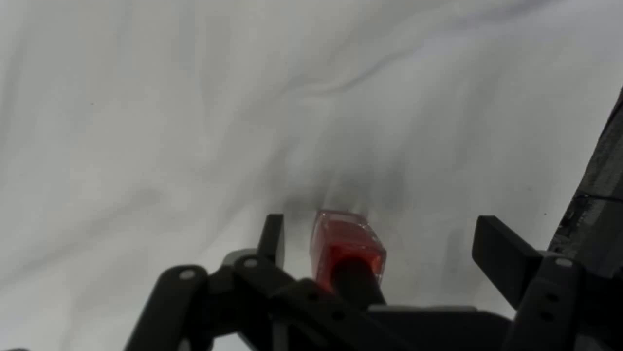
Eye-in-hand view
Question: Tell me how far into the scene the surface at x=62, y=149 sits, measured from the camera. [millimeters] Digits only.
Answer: 175

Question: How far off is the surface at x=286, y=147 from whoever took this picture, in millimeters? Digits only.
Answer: 181

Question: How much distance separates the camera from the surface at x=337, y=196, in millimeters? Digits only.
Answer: 188

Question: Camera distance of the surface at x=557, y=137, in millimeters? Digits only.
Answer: 182

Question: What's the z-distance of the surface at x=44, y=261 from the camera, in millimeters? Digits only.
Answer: 186

